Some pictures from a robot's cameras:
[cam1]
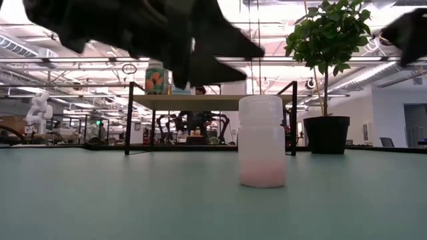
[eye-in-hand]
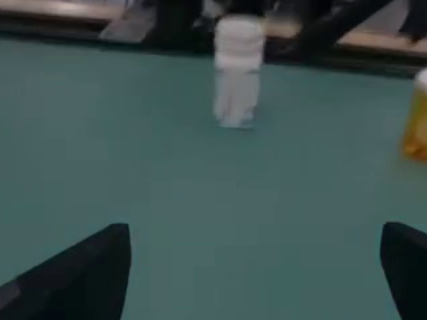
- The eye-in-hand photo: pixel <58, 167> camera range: 0.323 metres
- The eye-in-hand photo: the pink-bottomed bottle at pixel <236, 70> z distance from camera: 0.342 metres
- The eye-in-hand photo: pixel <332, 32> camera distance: 0.449 metres
